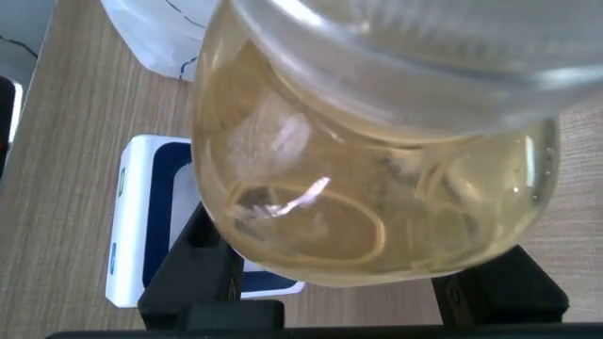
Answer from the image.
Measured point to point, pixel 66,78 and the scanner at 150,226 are 12.3 centimetres apart.
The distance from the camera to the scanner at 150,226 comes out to 16.3 centimetres.
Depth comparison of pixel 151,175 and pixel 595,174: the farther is pixel 595,174.
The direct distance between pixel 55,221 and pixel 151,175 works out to 7.4 centimetres.
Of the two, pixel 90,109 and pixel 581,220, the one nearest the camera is pixel 90,109.
